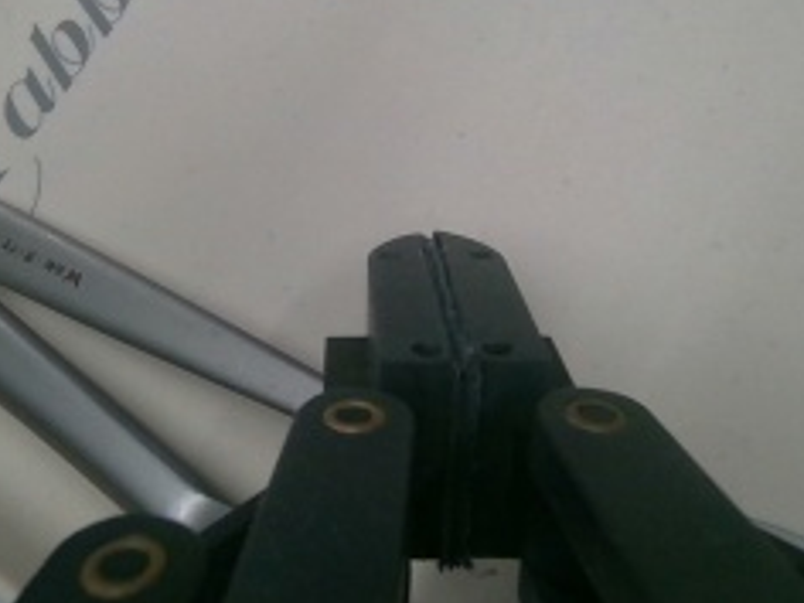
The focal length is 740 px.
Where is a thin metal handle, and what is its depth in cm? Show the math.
Position in the image: (8, 246)
Edge pixels: (110, 332), (139, 274)
Size in the image = √((139 - 110)² + (332 - 274)²) = 65 px
True size ≈ 1.1 cm
Distance = focal length · true size / size in the image = 740 · 1.1 / 65 = 12.5 cm
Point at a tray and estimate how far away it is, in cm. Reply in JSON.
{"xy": [679, 69], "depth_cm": 11.9}
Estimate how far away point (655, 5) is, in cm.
12.4
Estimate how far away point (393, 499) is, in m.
0.059
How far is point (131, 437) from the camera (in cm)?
11.1
